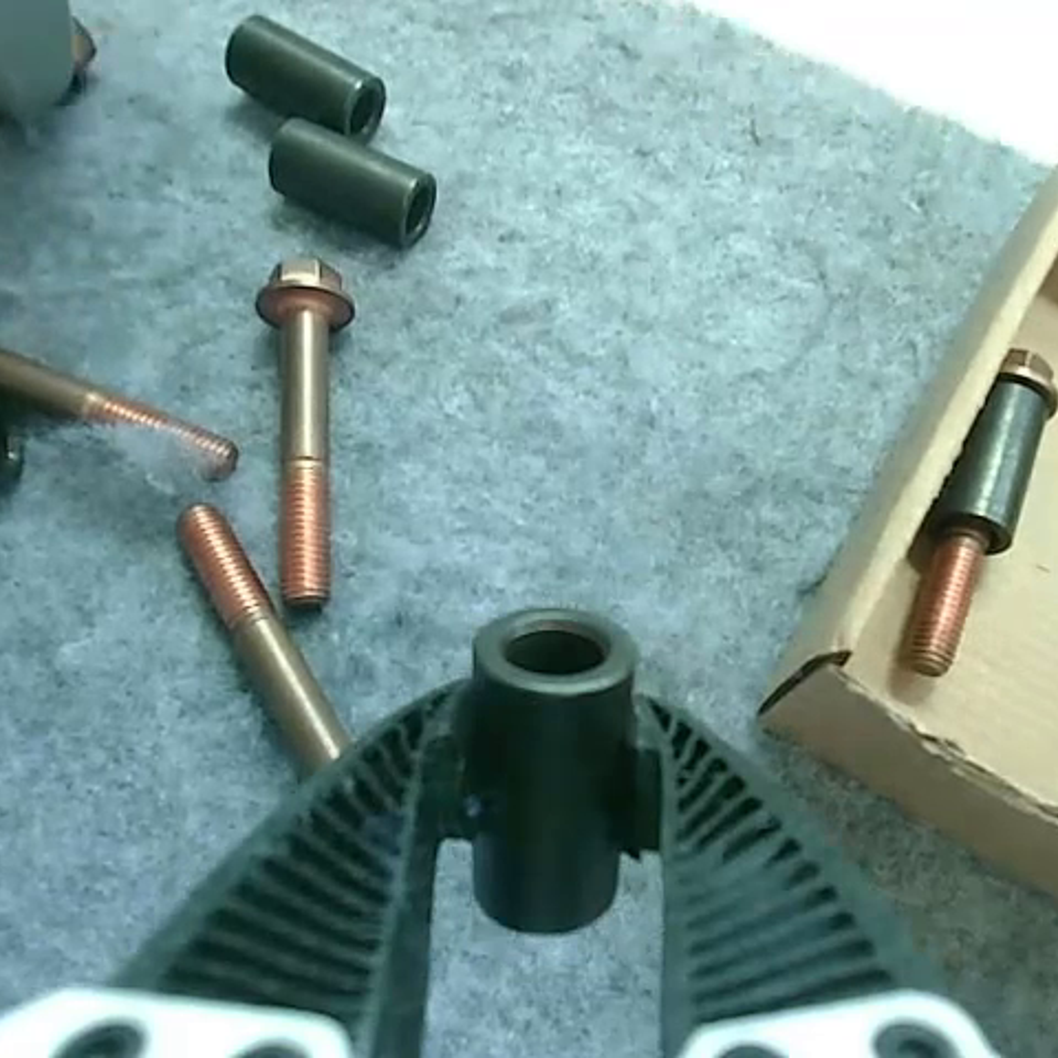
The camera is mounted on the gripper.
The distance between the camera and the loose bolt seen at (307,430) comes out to 20.4 centimetres.
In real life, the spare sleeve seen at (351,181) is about 3.8 centimetres long.
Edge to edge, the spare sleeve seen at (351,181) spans 1.8 centimetres.
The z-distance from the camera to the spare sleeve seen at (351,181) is 22.3 centimetres.
